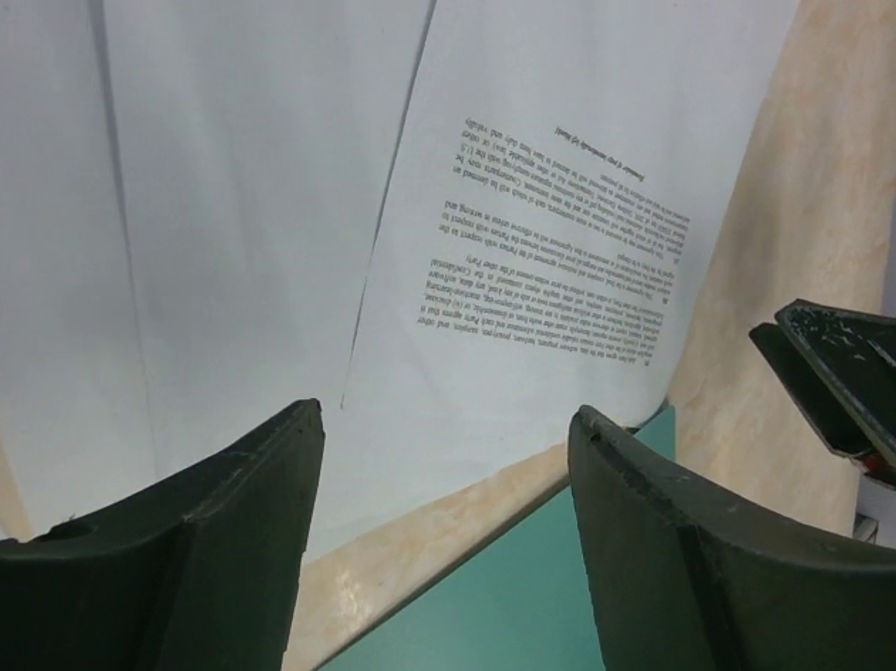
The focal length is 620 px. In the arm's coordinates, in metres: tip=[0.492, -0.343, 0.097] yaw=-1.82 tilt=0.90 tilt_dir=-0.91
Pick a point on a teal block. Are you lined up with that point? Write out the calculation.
Teal block: pixel (498, 626)
Where the gripper would land if lowered vertically: (312, 366)
Offset right in the picture: about 0.095 m
Offset up in the picture: about -0.144 m
Picture right, in the arm's axes = (cos(yaw), sin(yaw)) = (cos(-1.82), sin(-1.82)) = (-0.247, -0.969)
Picture up, in the arm's axes = (-sin(yaw), cos(yaw)) = (0.969, -0.247)
Move = offset right * picture right + offset up * picture up = 0.095 * (-0.247, -0.969) + (-0.144) * (0.969, -0.247) = (-0.163, -0.056) m
Goal = tip + move = (0.492, -0.343) + (-0.163, -0.056) = (0.329, -0.399) m
Length of the move = sqrt((-0.163)^2 + (-0.056)^2) = 0.172 m
Lined up (within 0.02 m)? 0.172 >= 0.02, so no
